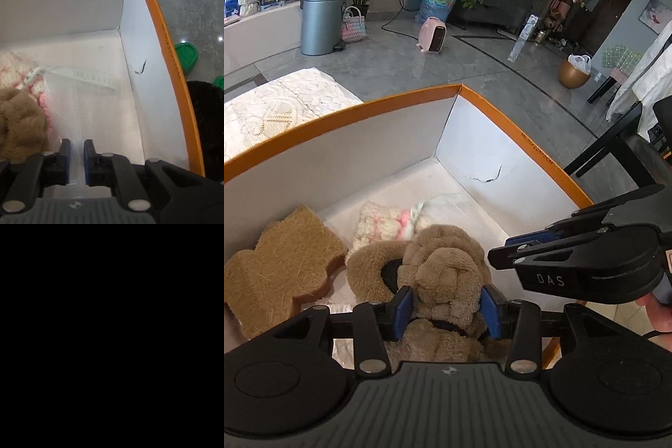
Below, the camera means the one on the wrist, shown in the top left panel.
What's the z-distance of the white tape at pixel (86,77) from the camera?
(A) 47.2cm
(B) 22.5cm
B
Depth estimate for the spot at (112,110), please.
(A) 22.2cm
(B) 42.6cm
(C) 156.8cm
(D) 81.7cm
A
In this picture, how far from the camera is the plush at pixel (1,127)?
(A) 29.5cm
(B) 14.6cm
B
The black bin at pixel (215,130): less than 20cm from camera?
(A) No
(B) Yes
A
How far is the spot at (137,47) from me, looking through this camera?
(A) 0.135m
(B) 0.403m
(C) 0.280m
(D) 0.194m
D
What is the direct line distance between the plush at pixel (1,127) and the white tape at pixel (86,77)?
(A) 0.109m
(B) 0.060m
A
